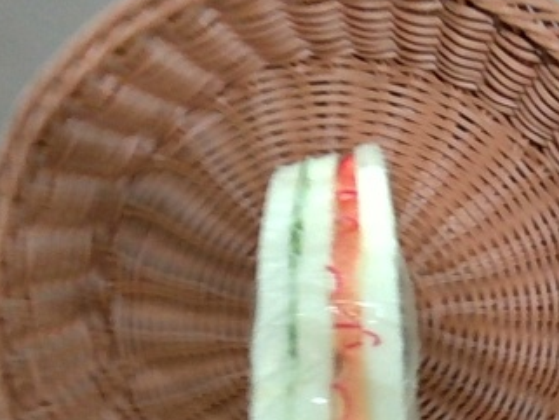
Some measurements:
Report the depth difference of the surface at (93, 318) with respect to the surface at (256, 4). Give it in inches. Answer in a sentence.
The depth gap between the surface at (256, 4) and the farther surface at (93, 318) is 2.0 in.
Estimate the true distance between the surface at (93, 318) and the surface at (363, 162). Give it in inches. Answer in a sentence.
The direct distance between the surface at (93, 318) and the surface at (363, 162) works out to 5.8 in.
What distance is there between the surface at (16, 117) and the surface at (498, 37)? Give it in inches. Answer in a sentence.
The straight-line distance between the surface at (16, 117) and the surface at (498, 37) is 7.2 in.
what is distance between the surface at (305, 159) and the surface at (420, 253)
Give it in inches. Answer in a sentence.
distance from the surface at (305, 159) to the surface at (420, 253) is roughly 2.5 in
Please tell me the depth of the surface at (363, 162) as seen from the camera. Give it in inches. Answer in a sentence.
As far as I can tell, the surface at (363, 162) is 10.1 in from the camera.
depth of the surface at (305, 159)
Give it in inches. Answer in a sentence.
The distance between the lens and the surface at (305, 159) is 11.6 in.
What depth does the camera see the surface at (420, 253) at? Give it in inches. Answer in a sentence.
The distance from the camera to the surface at (420, 253) is 11.3 in.
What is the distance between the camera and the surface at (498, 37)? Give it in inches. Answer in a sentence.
Looking through the camera, the surface at (498, 37) is about 9.7 in away.
